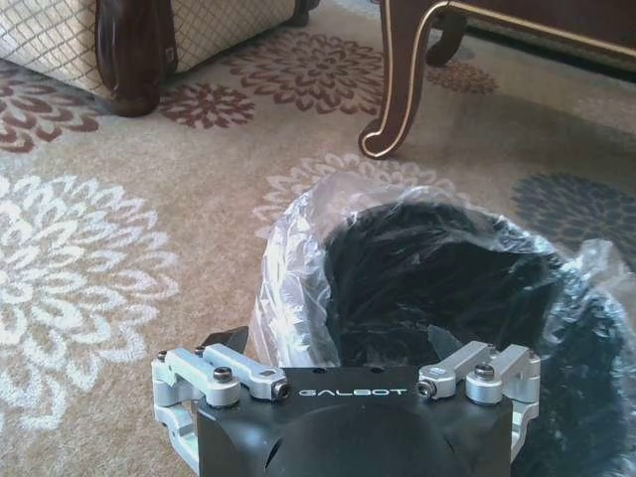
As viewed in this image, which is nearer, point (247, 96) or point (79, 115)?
point (79, 115)

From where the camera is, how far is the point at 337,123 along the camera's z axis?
3.039ft

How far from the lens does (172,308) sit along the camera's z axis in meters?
0.510

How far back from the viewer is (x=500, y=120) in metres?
1.089

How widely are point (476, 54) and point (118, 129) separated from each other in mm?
1325

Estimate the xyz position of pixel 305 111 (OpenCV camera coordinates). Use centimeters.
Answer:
(-3.3, -32.1, 94.7)

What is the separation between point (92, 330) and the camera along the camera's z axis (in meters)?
0.472

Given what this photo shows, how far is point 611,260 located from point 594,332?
6.0 cm

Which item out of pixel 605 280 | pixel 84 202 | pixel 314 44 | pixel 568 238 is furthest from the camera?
pixel 314 44

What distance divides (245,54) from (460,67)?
0.743 m

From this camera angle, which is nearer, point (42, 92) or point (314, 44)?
point (42, 92)

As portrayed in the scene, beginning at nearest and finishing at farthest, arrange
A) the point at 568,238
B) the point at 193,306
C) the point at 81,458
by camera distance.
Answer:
1. the point at 81,458
2. the point at 193,306
3. the point at 568,238

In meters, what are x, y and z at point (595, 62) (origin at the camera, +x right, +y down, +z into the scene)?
(1.108, -0.730, 1.549)

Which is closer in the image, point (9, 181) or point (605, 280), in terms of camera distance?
point (605, 280)

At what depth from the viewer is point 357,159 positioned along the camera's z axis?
2.729 ft

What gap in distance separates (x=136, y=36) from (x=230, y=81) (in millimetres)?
304

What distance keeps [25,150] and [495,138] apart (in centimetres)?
103.2

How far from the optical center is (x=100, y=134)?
2.474 feet

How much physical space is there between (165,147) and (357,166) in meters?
0.384

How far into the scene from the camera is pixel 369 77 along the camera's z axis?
1161 mm

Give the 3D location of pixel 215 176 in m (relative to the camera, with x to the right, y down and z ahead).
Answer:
(-0.191, -0.125, 0.719)

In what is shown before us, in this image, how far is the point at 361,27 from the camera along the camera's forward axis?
58.76 inches

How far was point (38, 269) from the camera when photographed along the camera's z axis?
1.706ft
